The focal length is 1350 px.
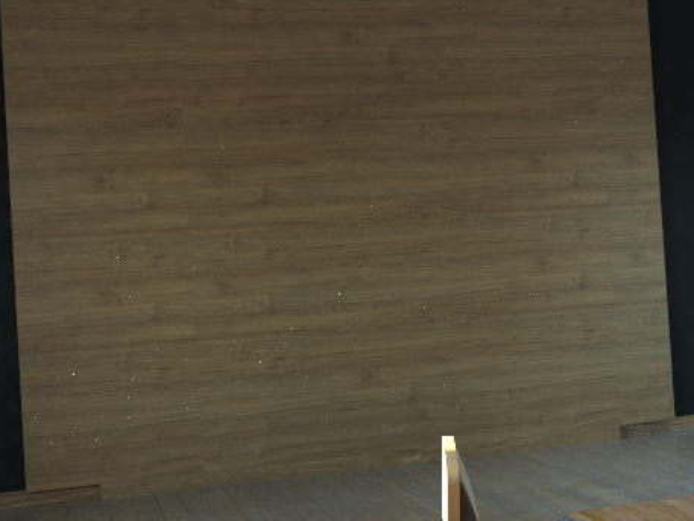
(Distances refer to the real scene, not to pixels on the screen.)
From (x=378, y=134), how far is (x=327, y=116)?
0.37 metres

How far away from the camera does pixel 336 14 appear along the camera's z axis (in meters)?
9.07

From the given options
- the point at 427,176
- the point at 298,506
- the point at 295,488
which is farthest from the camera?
the point at 427,176

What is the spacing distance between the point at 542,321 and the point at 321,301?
1.58 metres

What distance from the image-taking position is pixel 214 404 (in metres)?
8.89

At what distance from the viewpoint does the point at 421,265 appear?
361 inches

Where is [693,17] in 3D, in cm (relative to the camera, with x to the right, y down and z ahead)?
(257, -181, 973)

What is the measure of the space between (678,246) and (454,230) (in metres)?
1.75

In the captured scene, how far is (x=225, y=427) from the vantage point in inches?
350

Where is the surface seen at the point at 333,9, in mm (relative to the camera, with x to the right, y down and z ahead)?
(-90, -1688, 9071)

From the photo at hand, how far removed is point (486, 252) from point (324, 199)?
1.19 metres

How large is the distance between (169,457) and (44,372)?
0.94 meters

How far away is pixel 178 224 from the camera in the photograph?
8846mm

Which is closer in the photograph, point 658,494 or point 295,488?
point 658,494

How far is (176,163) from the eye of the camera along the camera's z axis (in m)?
8.85

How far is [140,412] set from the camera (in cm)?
879

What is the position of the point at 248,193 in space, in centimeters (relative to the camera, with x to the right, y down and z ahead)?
(-64, -44, 894)

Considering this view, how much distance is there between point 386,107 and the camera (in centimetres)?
914

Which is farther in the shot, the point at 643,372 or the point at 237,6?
the point at 643,372

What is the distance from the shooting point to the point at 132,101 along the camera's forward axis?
8.79 meters

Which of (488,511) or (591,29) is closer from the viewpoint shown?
(488,511)

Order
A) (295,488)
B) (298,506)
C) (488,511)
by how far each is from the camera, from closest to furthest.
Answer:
(488,511) → (298,506) → (295,488)

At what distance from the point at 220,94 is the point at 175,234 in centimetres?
96
